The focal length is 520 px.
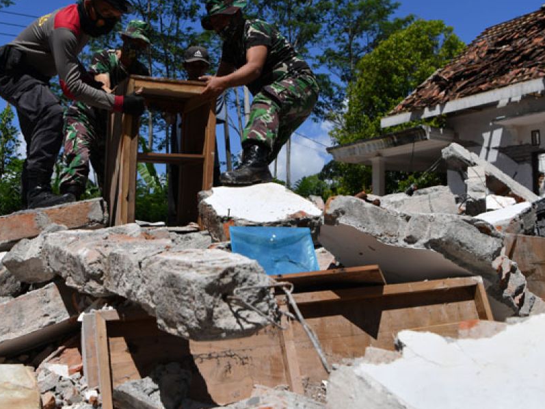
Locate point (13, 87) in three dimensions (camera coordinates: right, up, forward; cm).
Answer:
(-207, 94, 397)

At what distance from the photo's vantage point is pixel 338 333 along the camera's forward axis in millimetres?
2912

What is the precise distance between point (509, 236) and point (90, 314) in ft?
11.5

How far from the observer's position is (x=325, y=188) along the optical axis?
17105 millimetres

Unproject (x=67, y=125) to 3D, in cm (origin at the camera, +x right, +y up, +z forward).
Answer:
(-180, 69, 440)

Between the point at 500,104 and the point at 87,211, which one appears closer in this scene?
the point at 87,211

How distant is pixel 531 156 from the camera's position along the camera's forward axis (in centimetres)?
972

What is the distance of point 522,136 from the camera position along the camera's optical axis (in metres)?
9.79

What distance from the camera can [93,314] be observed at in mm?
2703

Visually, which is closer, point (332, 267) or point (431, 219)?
point (431, 219)

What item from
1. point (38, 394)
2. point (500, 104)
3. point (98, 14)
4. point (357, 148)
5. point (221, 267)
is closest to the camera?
point (221, 267)

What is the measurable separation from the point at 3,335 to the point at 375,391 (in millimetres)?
2191

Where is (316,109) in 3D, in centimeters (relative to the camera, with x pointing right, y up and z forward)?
(192, 418, 2332)

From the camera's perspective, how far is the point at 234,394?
2590mm

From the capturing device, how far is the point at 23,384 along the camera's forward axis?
8.41 feet

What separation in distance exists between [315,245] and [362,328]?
4.19 ft

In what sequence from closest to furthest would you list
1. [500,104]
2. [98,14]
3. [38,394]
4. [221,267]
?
[221,267]
[38,394]
[98,14]
[500,104]

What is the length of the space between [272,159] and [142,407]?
8.65 ft

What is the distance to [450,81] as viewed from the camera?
35.9 feet

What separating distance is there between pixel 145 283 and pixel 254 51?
8.42 feet

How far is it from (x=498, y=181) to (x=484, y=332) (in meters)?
5.44

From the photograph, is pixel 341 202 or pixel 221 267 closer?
pixel 221 267

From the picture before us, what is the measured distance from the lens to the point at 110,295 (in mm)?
2698
